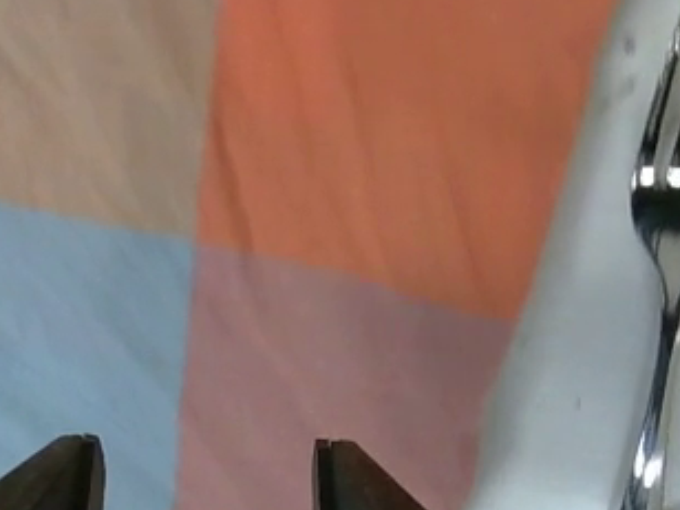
Point (266, 270) lies at roughly 0.243 metres from the camera.
From the lens, point (20, 425) is about 0.269 metres away.
In camera coordinates, point (341, 208) has a depth of 0.234 metres.
Point (453, 327) has a depth from the camera of 0.243 metres.
Along the camera's viewing axis, point (595, 288) is 0.234 metres out.
